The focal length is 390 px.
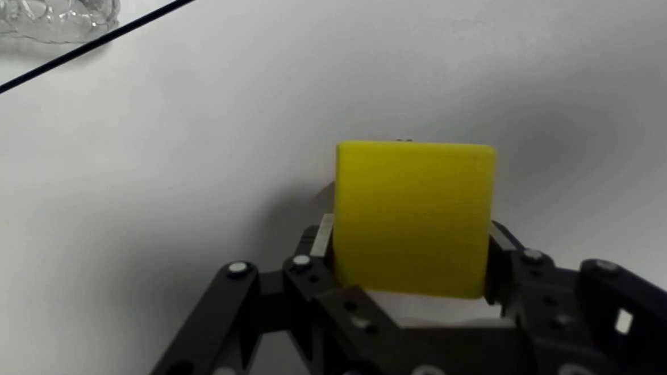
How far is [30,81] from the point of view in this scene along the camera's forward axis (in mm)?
289

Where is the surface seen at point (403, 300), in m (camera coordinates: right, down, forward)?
(0.051, 0.083, 0.287)

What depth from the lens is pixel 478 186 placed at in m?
0.133

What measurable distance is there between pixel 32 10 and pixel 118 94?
0.229ft

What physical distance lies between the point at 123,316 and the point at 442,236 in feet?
0.889

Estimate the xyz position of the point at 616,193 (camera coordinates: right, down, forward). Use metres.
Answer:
(0.197, 0.004, 0.277)

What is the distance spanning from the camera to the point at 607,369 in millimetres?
73

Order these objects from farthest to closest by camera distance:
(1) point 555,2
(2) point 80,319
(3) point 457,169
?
(2) point 80,319 → (1) point 555,2 → (3) point 457,169

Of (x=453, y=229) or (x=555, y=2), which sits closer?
(x=453, y=229)

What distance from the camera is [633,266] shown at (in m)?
0.280

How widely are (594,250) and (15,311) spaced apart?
0.440 metres

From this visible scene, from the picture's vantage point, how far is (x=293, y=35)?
27.8 centimetres

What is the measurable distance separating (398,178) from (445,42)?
17.8 cm

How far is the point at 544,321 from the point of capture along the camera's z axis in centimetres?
8.9

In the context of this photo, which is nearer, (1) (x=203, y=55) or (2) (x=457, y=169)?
(2) (x=457, y=169)

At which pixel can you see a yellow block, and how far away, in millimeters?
(413, 220), 138 millimeters

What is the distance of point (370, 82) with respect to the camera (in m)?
0.278

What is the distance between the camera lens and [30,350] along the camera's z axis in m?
0.303
